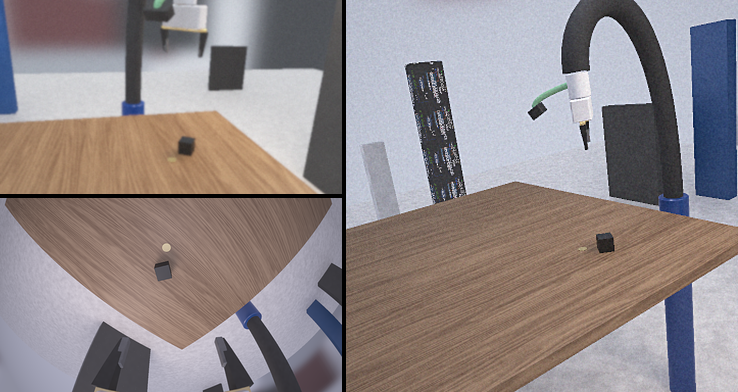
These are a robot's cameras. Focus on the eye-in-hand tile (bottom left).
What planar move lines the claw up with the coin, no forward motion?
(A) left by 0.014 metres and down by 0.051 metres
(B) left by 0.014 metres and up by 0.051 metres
(B)

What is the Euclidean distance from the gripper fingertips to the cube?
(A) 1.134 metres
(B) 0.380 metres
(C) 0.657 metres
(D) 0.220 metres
(D)

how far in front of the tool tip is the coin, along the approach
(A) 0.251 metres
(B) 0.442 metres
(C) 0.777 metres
(A)

